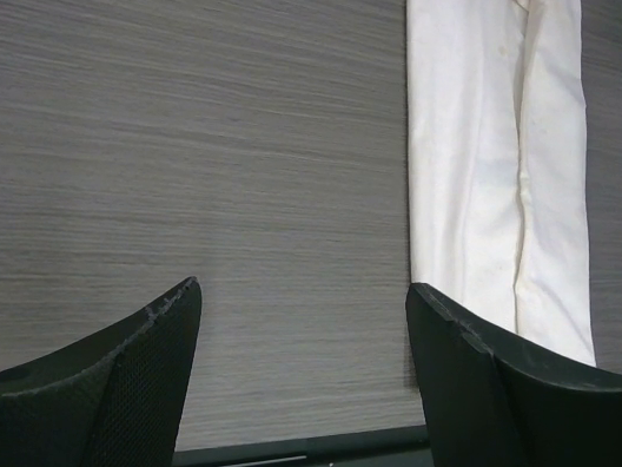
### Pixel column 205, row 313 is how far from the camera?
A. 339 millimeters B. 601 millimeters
A.

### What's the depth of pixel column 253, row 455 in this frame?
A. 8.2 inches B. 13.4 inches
B.

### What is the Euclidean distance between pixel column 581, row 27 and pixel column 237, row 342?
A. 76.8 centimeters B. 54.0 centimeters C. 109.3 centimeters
B.

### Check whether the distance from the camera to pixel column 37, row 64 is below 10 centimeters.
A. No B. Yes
A.

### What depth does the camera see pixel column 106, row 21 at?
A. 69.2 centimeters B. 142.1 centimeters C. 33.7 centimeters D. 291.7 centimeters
C.

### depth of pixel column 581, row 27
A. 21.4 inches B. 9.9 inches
A.

